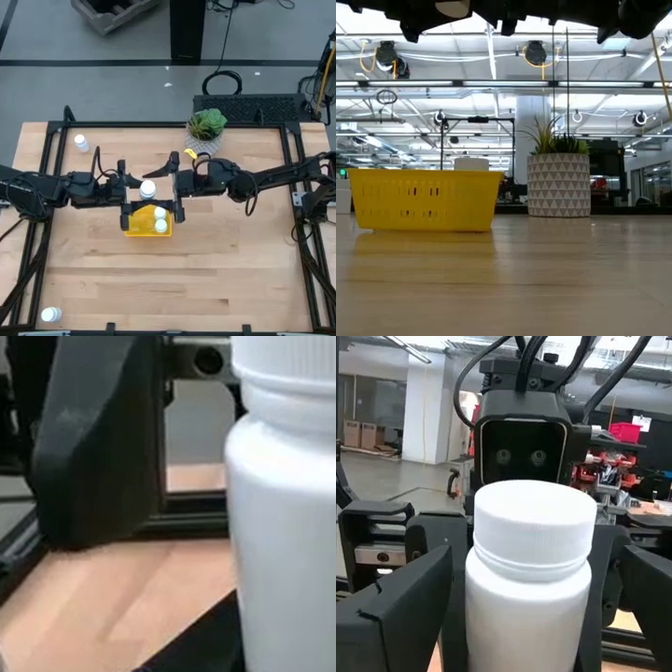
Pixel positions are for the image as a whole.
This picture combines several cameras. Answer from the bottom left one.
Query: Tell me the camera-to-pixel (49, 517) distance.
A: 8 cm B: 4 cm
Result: A: 8 cm
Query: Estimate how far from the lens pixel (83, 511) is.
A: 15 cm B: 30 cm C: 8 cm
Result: C: 8 cm
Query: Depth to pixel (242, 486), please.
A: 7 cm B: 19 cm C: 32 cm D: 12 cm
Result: A: 7 cm
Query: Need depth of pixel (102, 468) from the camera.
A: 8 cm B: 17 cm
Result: A: 8 cm
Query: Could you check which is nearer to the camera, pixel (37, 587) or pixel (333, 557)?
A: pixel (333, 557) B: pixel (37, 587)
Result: A: pixel (333, 557)
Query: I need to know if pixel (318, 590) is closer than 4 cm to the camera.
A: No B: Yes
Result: A: No
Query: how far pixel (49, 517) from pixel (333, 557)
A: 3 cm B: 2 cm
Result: A: 3 cm
